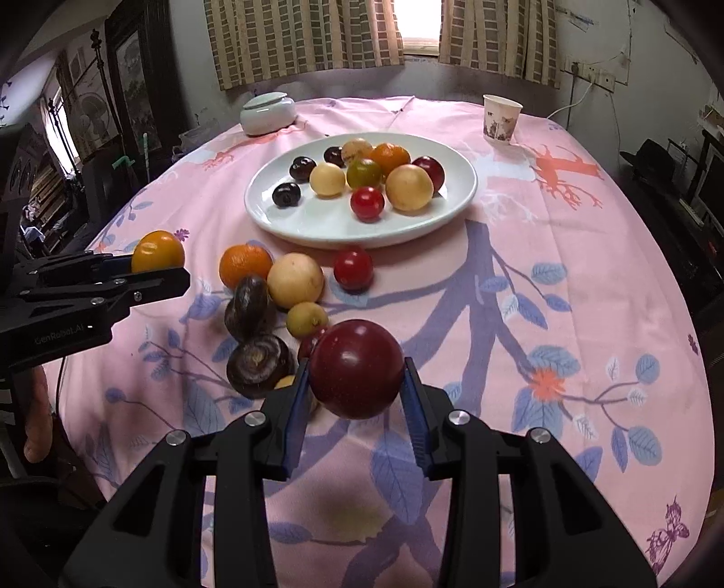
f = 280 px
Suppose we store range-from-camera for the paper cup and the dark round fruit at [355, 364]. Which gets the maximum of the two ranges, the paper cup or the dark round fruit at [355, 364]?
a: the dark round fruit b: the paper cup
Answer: b
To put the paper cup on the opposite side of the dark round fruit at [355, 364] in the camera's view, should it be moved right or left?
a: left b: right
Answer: a
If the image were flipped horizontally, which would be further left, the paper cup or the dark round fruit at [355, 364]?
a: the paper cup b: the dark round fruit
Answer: a
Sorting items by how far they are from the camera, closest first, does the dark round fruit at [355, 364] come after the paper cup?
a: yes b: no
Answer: b
